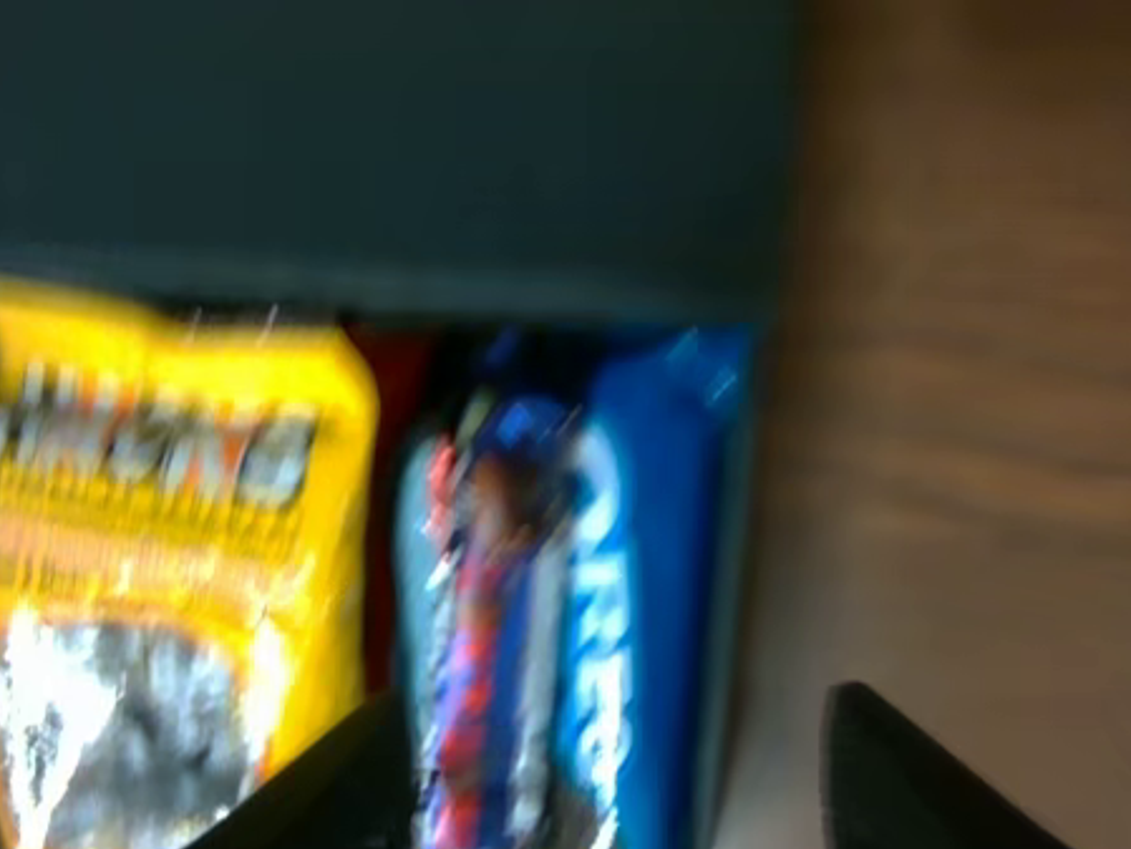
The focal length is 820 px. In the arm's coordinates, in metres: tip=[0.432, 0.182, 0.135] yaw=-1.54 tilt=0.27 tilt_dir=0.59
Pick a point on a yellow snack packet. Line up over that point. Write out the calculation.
Yellow snack packet: pixel (172, 437)
Where the gripper would land: (669, 532)
Offset right in the picture ~ -0.113 m
Offset up in the picture ~ 0.017 m
Picture right, in the arm's axes = (cos(yaw), sin(yaw)) = (cos(-1.54), sin(-1.54)) = (0.031, -1.000)
Picture up, in the arm's axes = (-sin(yaw), cos(yaw)) = (1.000, 0.031)
Move = offset right * picture right + offset up * picture up = -0.113 * (0.031, -1.000) + 0.017 * (1.000, 0.031) = (0.013, 0.114) m
Goal = tip + move = (0.432, 0.182) + (0.013, 0.114) = (0.445, 0.296) m
Length of the move = sqrt(0.013**2 + 0.114**2) = 0.115 m
Lined up before the move (within 0.02 m)? 0.115 >= 0.02, so no
